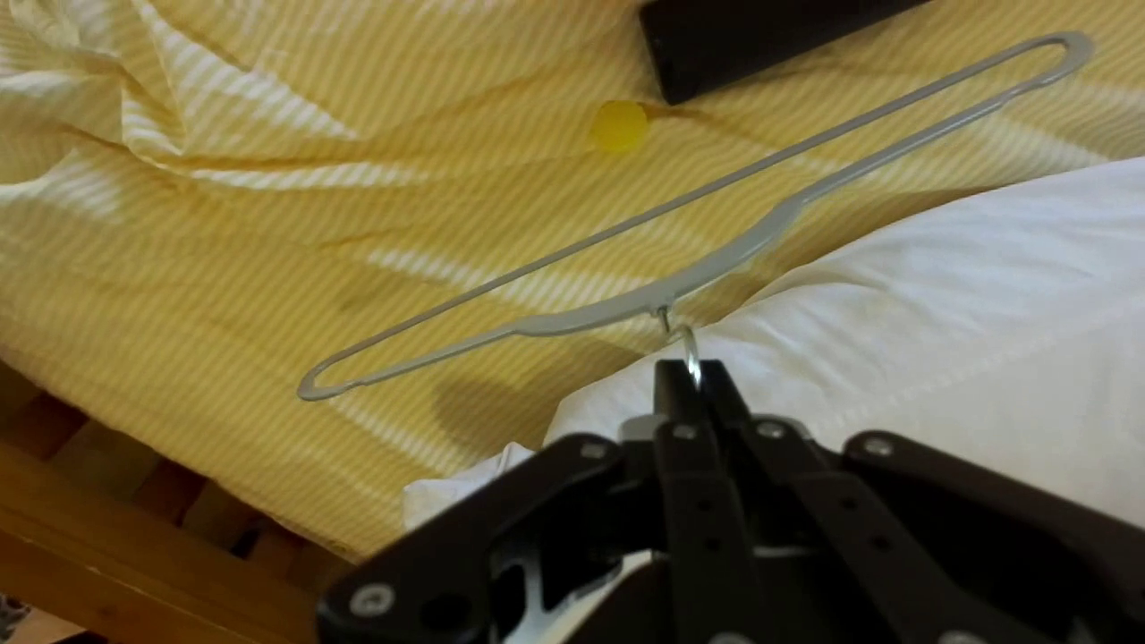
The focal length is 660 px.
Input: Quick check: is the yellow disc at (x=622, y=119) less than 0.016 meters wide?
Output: No.
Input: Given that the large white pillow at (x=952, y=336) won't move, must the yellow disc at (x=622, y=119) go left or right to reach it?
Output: Right.
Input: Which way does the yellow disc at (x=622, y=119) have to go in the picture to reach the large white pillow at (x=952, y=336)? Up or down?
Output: Down.
